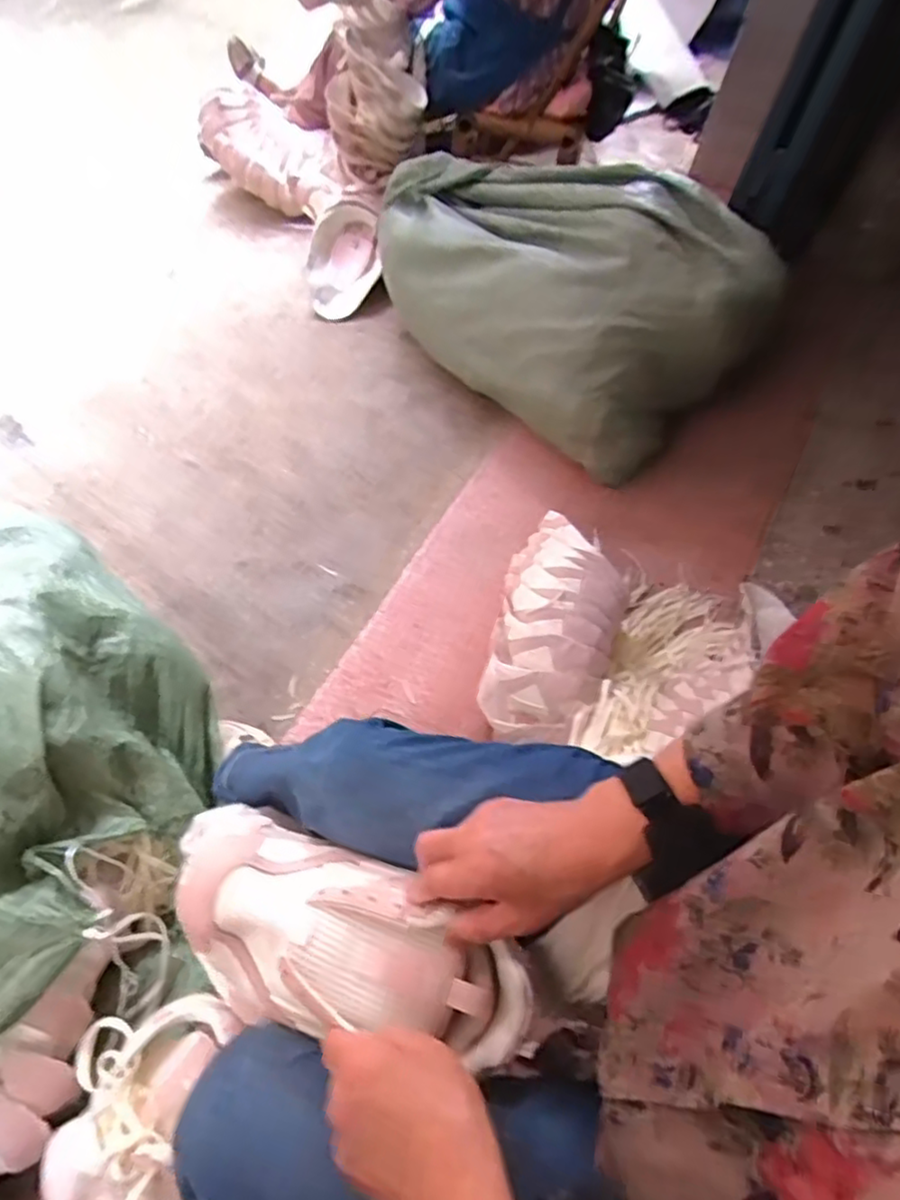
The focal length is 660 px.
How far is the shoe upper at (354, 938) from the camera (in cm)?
43.0
